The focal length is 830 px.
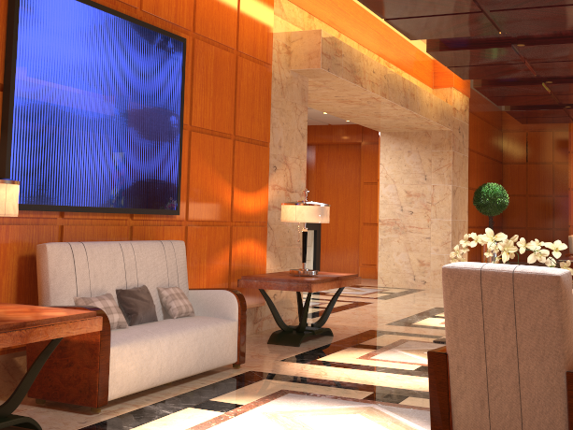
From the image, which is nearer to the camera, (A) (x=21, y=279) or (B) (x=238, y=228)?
(A) (x=21, y=279)

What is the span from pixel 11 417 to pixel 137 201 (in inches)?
89.3

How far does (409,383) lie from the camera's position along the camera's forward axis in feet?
19.5

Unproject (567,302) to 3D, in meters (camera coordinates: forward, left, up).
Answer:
(3.29, -1.09, -0.34)

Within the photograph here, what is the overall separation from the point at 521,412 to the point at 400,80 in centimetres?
846

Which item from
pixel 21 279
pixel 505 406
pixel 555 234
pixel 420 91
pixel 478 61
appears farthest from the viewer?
pixel 555 234

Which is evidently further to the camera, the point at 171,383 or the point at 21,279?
the point at 171,383

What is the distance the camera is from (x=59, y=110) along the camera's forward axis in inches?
209

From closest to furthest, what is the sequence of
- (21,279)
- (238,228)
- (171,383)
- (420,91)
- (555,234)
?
(21,279) < (171,383) < (238,228) < (420,91) < (555,234)

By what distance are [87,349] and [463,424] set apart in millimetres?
2170

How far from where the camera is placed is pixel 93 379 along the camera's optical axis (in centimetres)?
470

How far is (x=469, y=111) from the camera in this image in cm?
1728

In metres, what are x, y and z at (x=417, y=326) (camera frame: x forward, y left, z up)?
(9.18, -1.42, -1.21)

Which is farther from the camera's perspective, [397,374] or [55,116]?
[397,374]

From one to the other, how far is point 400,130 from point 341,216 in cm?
300

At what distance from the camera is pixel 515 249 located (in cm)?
487

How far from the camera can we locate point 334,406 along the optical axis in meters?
5.16

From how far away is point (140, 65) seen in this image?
6139mm

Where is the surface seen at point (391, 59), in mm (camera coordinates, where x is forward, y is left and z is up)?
(12186, -1555, 2308)

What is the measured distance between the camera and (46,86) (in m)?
5.19

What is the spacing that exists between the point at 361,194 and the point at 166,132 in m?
10.2

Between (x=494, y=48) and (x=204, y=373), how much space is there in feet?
19.6

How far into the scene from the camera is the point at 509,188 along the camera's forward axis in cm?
2071
